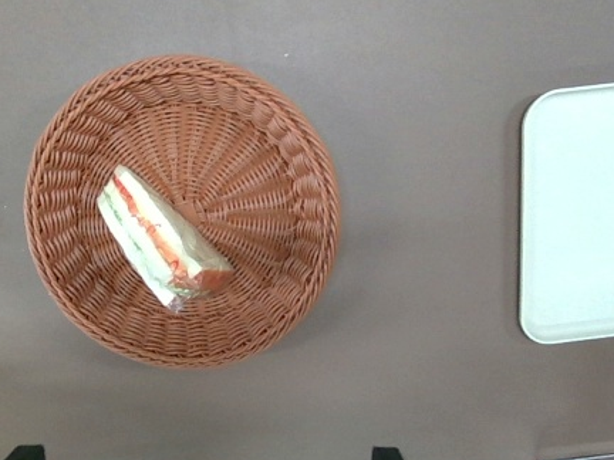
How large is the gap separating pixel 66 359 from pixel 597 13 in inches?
25.10

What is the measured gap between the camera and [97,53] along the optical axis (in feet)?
1.71

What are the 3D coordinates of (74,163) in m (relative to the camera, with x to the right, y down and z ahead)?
(-0.222, -0.063, 0.514)

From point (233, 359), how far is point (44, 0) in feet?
1.26

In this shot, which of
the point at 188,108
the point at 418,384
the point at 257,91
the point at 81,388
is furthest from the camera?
the point at 418,384

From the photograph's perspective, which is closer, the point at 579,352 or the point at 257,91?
the point at 257,91

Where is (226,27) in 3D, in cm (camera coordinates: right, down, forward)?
(-7.7, -19.0, 53.1)

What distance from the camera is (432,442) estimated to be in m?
0.64

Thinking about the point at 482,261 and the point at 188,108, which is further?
the point at 482,261

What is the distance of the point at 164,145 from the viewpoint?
20.92 inches

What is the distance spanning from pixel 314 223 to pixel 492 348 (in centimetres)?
25.6

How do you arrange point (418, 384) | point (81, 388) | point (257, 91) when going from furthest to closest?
point (418, 384)
point (81, 388)
point (257, 91)

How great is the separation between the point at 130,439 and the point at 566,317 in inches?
19.91

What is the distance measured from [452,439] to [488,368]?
9.5cm

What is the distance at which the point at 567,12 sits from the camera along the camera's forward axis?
22.21 inches

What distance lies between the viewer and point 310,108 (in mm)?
553

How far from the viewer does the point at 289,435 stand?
617 mm

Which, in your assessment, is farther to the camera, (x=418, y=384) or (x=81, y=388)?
(x=418, y=384)

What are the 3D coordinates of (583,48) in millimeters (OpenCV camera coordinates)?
(263, -172, 572)

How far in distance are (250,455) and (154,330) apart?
7.71 inches

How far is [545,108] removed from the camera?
57.7cm

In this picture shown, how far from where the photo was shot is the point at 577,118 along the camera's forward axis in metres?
0.58

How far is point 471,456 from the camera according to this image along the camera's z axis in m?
0.65
